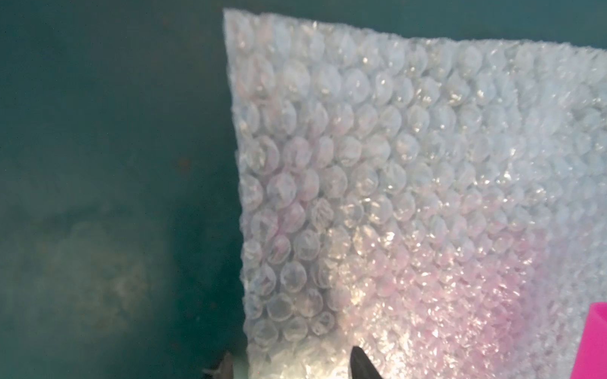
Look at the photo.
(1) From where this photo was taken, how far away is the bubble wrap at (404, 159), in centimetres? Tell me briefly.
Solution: Approximately 8.7cm.
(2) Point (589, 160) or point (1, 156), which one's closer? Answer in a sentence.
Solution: Point (1, 156) is nearer the lens.
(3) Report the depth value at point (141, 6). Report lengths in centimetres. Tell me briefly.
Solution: Roughly 6.5cm from the viewpoint.
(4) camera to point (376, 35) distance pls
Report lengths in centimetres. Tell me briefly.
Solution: Close to 8.1cm.
